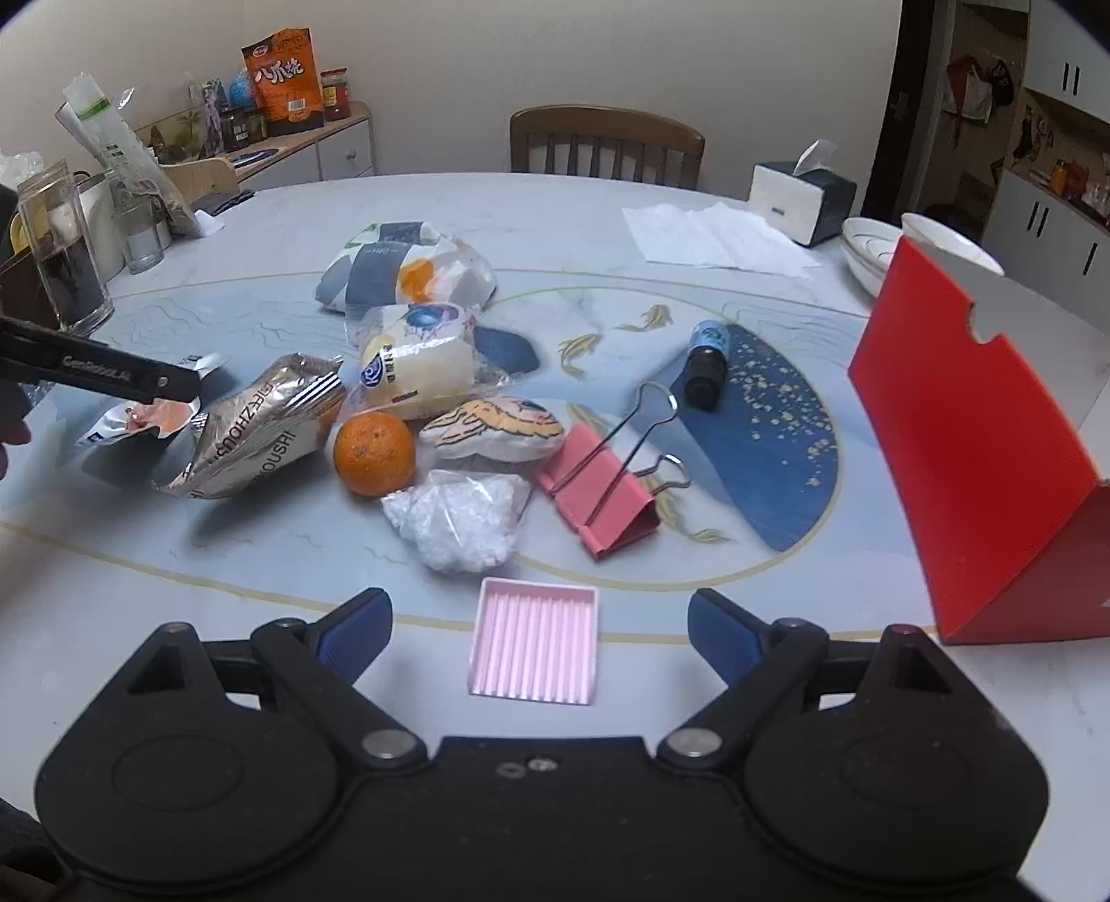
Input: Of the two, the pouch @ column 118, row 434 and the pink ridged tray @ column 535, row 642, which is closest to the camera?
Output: Going with the pink ridged tray.
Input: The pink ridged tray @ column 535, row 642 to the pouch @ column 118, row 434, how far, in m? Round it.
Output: 0.26 metres or so.
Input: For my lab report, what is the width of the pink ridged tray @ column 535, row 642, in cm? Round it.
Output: It's about 4 centimetres across.
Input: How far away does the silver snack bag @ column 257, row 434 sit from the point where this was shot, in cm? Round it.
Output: I'd say 19 centimetres.
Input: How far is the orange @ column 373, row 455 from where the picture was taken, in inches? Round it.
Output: Close to 8 inches.
